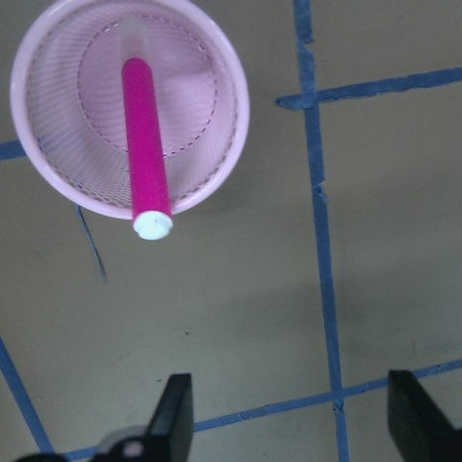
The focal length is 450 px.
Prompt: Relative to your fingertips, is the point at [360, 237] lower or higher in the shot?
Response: higher

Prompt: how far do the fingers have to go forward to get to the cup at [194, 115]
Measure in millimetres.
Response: ~119 mm

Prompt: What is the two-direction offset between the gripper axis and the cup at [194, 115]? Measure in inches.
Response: left: 1.9 in; up: 4.5 in

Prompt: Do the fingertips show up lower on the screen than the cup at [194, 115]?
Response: yes

